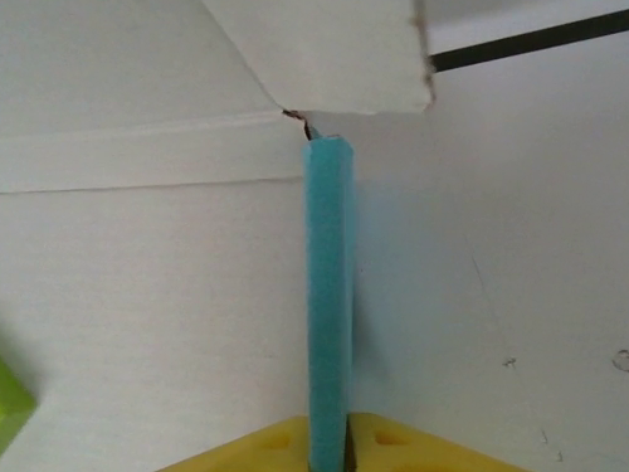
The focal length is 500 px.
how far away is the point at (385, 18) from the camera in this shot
~0.106 m
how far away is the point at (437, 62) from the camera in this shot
~0.102 m
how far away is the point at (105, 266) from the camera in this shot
~0.136 m
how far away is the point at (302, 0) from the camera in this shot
~0.116 m
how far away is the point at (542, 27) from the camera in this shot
~0.094 m
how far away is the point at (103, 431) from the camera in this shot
~0.129 m
